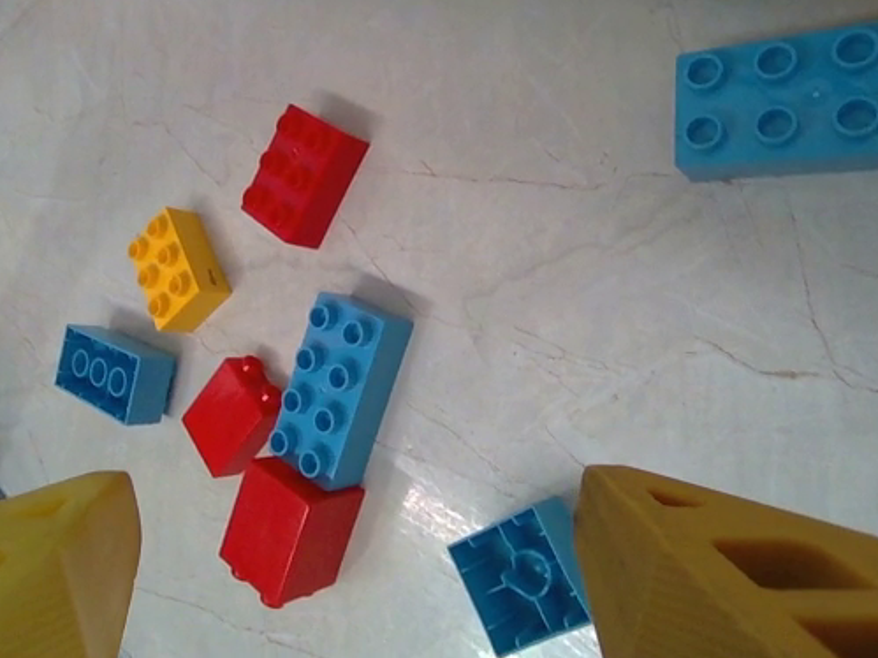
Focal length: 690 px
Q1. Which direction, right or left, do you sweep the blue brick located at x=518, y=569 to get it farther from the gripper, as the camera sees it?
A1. right

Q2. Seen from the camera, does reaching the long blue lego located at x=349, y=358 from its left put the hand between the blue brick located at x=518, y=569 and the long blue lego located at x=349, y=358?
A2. no

